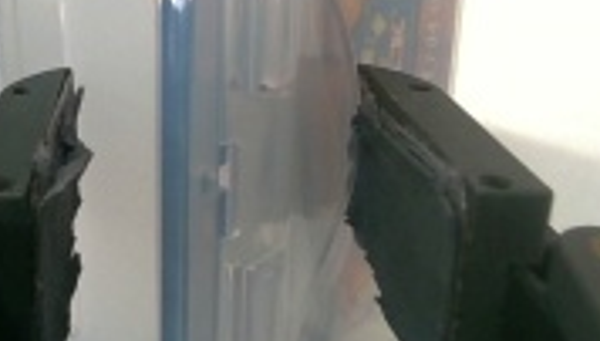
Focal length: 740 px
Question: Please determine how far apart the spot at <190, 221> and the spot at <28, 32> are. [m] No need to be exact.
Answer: around 0.06 metres

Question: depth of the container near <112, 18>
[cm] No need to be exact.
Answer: around 9 centimetres

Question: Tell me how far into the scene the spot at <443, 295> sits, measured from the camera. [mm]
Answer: around 78 millimetres

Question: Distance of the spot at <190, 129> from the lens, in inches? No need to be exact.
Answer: around 3 inches

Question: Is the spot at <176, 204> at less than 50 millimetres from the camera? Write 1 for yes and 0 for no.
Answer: 0

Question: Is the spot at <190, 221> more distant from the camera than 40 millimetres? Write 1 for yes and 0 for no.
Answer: 1

